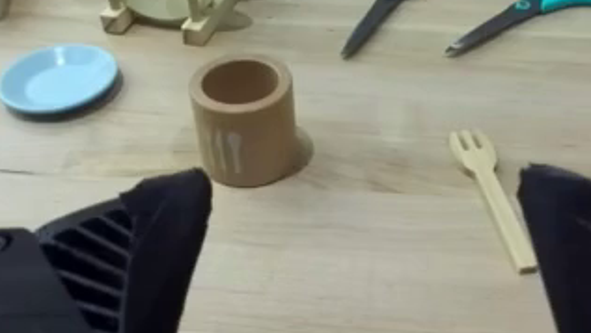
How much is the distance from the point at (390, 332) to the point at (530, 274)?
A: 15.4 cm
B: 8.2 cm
B
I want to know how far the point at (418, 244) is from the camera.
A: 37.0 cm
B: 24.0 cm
A
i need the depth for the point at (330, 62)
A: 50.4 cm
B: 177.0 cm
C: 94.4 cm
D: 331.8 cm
A
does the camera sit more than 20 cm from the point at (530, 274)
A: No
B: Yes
B
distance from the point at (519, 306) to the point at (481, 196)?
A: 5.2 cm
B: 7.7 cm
B
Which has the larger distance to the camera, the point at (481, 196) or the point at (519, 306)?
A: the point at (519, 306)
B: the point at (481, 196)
B
